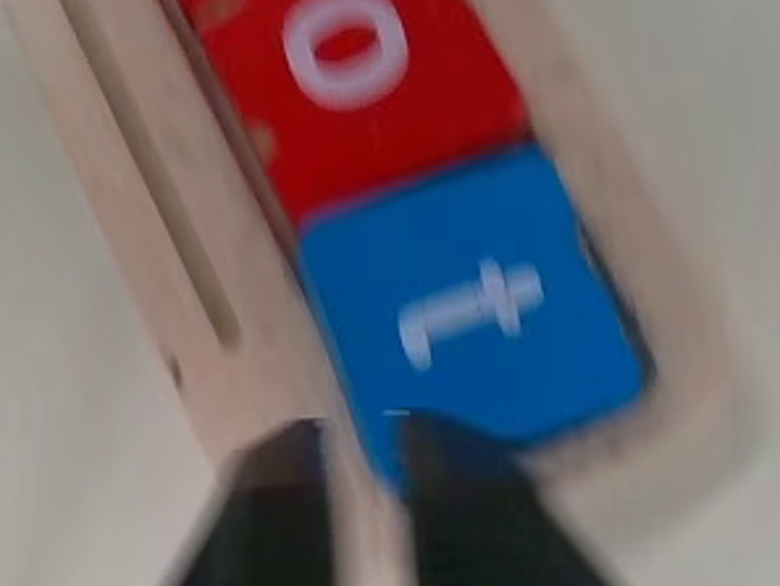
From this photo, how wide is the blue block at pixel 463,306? 30 millimeters
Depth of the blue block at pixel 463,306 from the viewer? 111 millimeters
